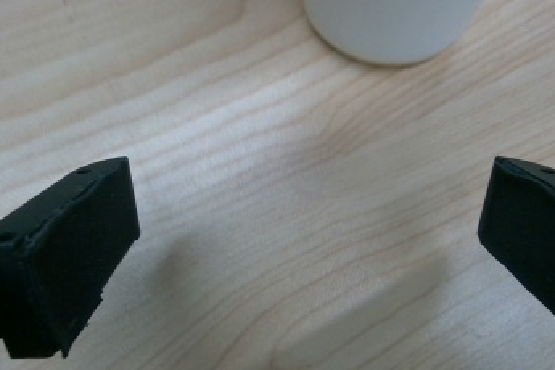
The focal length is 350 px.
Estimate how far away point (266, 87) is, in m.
0.13
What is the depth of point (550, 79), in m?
0.13
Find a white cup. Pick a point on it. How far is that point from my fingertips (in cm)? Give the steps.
Where the fingertips would meet: at (314, 197), depth: about 11.2 cm
White cup: at (390, 23), depth: about 12.3 cm
Forward = object depth - fingertip depth = 12.3 - 11.2 = 1.1 cm
Right of the fingertips: about 2.8 cm
Down from the fingertips: about -6.1 cm
Distance = sqrt(forward^2 + right^2 + down^2) = sqrt(1.1^2 + 2.8^2 + (-6.1)^2) = 6.8 cm
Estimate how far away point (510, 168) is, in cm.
7.7
